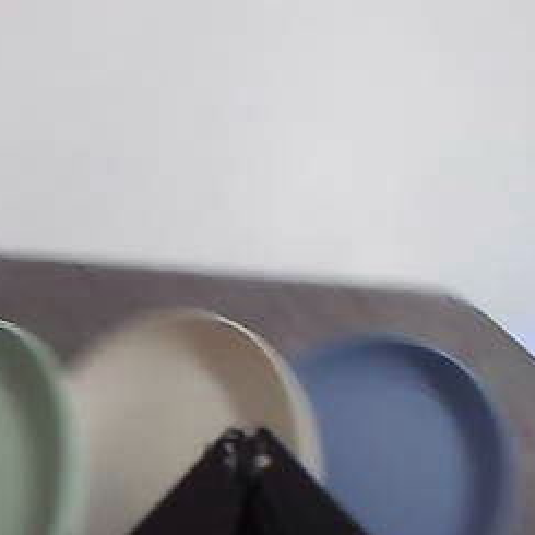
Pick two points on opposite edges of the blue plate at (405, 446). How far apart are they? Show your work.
Physical size ≈ 16.2 cm
Edge pixels: (315, 348), (501, 533)
Size in pixels = √((501 − 315)² + (533 − 348)²) = 262 px
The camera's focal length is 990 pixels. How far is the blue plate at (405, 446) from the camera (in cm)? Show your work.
Depth = focal length × physical size / size in pixels = 990 × 16.2 / 262 = 61.2 cm
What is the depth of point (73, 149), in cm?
84.6
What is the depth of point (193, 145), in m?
0.90
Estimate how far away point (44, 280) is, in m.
0.86
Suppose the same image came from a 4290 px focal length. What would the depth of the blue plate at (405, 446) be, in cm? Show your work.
Depth = focal length × physical size / size in pixels = 4290 × 16.2 / 262 = 265.3 cm
